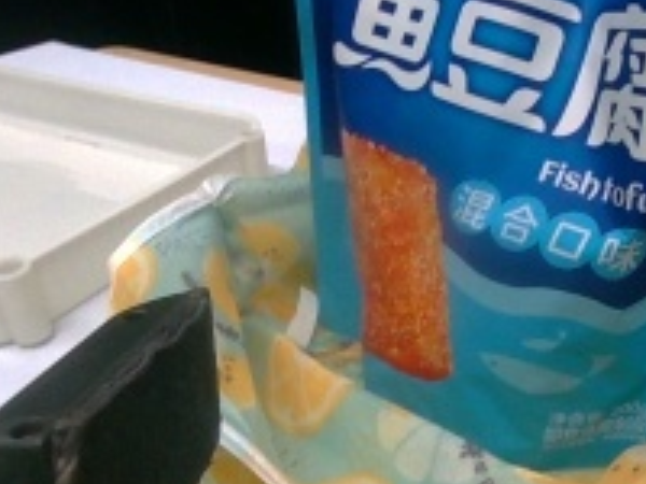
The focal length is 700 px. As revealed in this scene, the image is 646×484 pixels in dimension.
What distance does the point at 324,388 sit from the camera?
7.99 inches

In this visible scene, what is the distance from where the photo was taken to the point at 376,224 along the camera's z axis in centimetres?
23.4

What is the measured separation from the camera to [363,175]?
0.778 feet

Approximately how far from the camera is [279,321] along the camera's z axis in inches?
11.49

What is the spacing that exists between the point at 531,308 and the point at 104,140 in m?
0.391

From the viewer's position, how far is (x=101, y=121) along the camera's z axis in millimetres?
514

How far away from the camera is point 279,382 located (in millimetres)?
223

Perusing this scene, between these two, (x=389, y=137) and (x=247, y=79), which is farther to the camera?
(x=247, y=79)

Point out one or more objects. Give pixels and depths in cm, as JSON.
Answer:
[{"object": "snack bag", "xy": [511, 153], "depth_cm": 19.4}]

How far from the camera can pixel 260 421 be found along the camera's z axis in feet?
0.619

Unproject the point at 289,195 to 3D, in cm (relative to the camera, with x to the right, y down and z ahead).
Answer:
(-1.2, -1.8, 28.4)

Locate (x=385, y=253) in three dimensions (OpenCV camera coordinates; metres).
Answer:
(0.022, 0.004, 0.234)

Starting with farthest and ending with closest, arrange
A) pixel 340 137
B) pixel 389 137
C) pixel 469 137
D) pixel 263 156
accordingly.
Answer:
pixel 263 156 > pixel 340 137 > pixel 389 137 > pixel 469 137

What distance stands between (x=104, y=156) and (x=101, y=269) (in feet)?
0.576

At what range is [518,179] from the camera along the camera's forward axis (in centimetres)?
19.2

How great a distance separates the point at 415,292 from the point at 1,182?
0.343m

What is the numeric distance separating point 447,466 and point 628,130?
3.69 inches

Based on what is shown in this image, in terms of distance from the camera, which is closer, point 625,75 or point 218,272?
point 625,75
